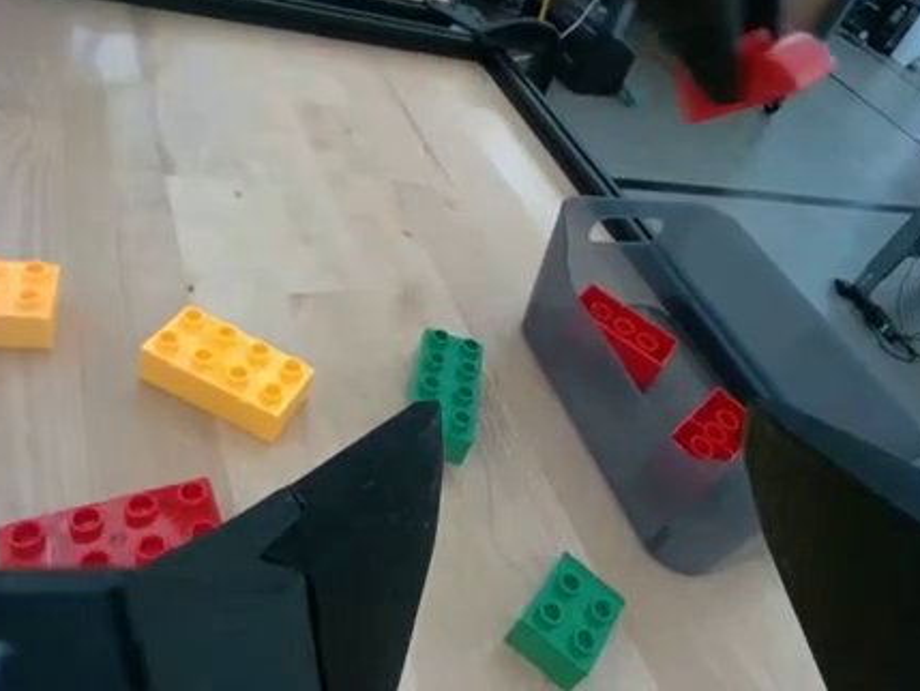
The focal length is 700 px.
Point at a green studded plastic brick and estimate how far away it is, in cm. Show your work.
Location: (560, 629)
Edge pixels: (534, 599), (602, 647)
Apparent size = √((602 - 534)² + (647 - 599)²) = 83 px
Physical size ≈ 3.1 cm
Distance = focal length × physical size / apparent size = 700 × 3.1 / 83 = 26.1 cm
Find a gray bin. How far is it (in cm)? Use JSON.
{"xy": [700, 271], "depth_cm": 44.6}
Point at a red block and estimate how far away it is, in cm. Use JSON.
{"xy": [114, 533], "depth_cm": 22.6}
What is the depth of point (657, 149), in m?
2.834
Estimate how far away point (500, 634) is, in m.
0.272
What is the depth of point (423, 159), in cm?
49.9
